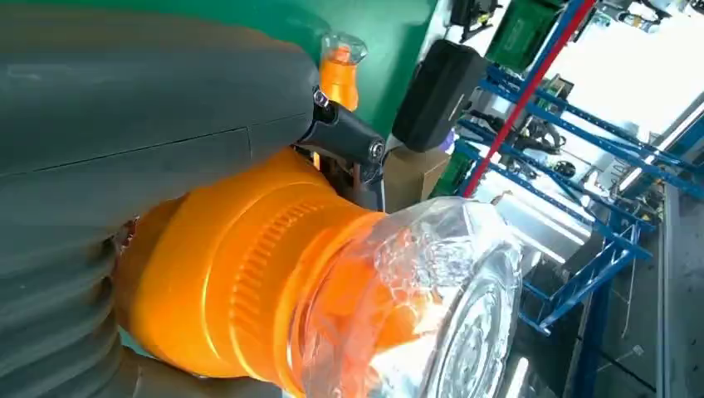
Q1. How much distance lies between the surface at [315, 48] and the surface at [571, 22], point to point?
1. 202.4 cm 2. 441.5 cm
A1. 1

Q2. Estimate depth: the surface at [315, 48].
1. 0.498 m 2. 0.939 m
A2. 1

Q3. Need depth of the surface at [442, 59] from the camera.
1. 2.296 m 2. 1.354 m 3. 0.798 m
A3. 3

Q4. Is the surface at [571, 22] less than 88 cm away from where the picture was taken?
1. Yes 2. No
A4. 2

